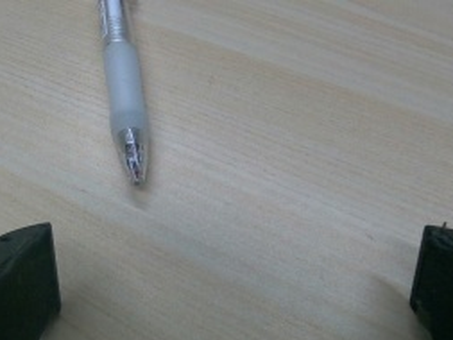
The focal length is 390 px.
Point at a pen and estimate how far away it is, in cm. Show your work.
Position in the image: (129, 136)
Edges: (110, 93), (142, 90)
Span in the image = √((142 − 110)² + (93 − 90)²) = 32 px
True span ≈ 1.0 cm
Distance = focal length × true span ÷ span in the image = 390 × 1.0 ÷ 32 = 12.2 cm
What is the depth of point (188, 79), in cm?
13.9
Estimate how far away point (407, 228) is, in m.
0.112
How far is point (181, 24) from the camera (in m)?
0.153
